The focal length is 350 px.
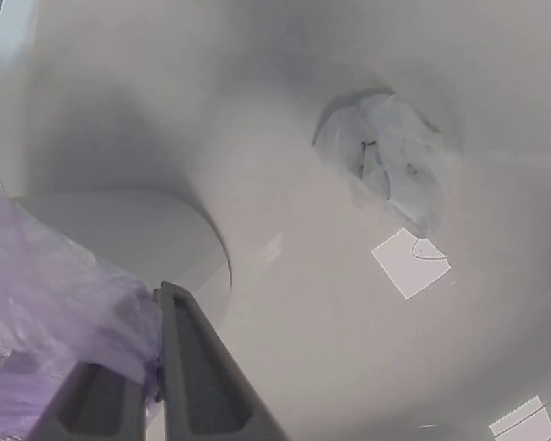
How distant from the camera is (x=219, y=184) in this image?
34.3cm

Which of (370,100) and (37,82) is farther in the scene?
(37,82)

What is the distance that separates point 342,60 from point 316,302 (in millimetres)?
218

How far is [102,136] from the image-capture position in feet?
1.182

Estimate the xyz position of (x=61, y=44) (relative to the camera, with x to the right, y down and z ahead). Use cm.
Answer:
(-26.3, -21.4, 34.7)

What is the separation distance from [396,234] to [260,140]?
0.477 ft

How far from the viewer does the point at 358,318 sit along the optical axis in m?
0.340

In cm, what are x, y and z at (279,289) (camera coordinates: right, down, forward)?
(0.5, 6.5, 35.1)

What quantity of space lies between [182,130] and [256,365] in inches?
9.95

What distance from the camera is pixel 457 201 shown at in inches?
11.91

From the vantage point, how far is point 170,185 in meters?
0.354

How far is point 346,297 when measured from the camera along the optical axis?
33.9 cm

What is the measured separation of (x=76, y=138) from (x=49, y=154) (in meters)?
0.053

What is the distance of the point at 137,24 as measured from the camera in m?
0.323

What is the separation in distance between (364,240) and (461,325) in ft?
0.393

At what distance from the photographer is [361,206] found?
0.325m

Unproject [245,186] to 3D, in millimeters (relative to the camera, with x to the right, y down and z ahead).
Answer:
(-28, -31, 338)

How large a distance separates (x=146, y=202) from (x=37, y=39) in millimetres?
298

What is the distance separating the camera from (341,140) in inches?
11.16

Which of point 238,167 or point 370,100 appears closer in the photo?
point 370,100
